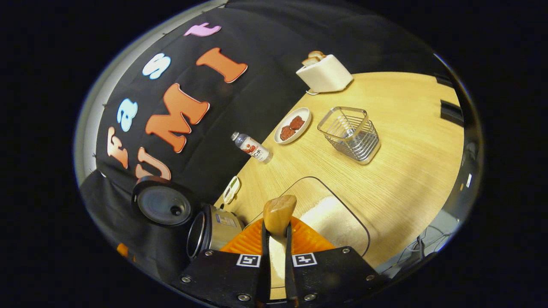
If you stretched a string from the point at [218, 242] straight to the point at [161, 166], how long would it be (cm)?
76.6 centimetres
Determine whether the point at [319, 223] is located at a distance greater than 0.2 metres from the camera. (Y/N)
Y
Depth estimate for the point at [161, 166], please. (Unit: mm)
658 millimetres
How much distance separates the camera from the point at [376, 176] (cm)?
20.9 centimetres
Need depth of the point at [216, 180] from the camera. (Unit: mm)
837 millimetres
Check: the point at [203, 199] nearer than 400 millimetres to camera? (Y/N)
N
